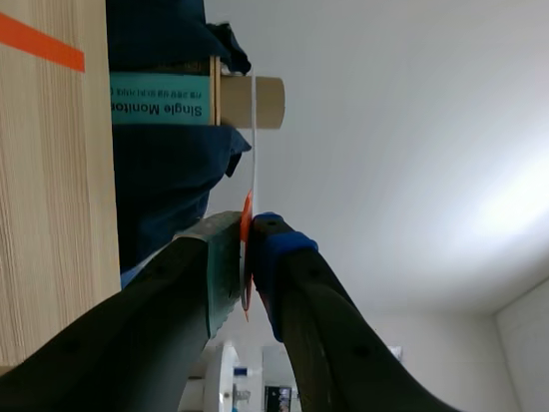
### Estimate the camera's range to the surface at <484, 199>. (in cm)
144.4 cm

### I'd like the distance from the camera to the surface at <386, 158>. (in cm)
127.9 cm

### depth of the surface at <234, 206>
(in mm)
1506 mm

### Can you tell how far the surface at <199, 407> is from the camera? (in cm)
207.6 cm

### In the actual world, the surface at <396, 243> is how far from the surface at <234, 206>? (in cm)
75.3 cm

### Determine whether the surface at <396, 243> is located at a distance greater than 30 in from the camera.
yes

